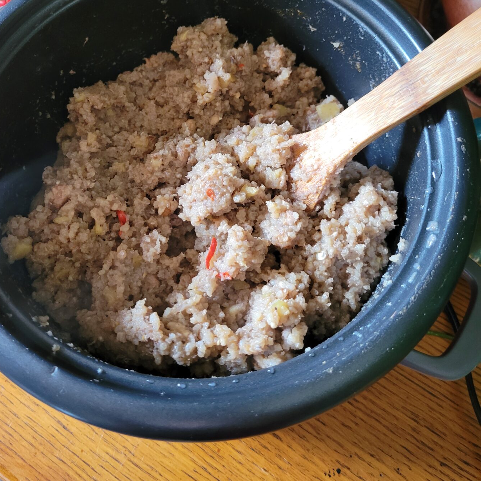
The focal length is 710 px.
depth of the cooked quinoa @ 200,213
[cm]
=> 36.7 cm
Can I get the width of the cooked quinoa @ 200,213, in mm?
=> 209 mm
